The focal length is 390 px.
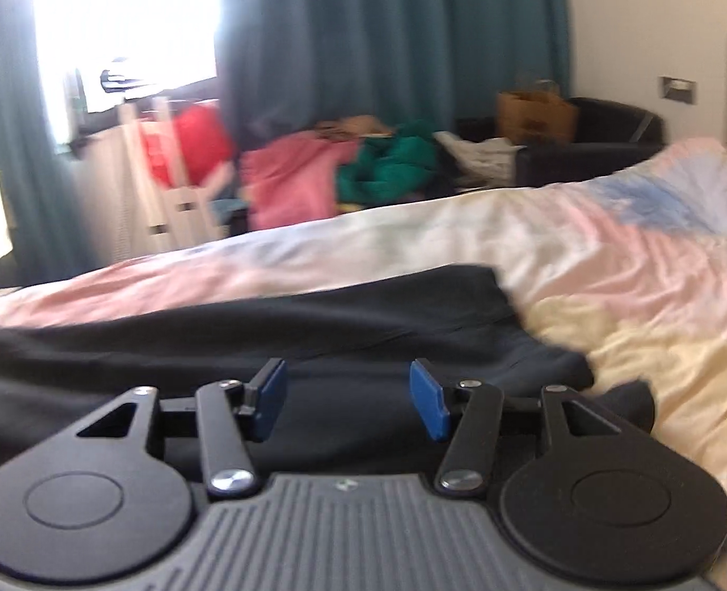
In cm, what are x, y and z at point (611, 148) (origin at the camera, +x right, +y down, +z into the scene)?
(74.4, -42.6, 94.6)

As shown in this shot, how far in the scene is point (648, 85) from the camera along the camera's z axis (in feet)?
3.494

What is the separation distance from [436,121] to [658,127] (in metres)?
0.922

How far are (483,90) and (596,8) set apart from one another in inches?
27.74

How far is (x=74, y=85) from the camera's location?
1253 mm

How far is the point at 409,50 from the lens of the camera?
1.348 m

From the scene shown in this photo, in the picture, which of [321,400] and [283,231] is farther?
[283,231]

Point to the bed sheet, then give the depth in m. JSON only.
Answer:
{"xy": [606, 274], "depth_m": 0.442}

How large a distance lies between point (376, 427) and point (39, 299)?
565mm

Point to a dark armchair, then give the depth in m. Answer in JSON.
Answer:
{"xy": [606, 127], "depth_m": 1.246}

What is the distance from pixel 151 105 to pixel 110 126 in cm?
54.8

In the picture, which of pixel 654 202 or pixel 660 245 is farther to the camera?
pixel 654 202

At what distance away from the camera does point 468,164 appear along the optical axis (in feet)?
3.804

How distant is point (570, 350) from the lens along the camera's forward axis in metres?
0.327

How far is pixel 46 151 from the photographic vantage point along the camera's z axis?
1216 mm

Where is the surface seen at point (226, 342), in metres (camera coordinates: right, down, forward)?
(-0.137, 0.048, 0.377)

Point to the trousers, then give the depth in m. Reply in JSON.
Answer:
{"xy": [290, 338], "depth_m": 0.375}

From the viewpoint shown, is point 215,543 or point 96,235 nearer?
point 215,543

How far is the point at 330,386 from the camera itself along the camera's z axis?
0.311 meters

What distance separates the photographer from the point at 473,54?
54.91 inches
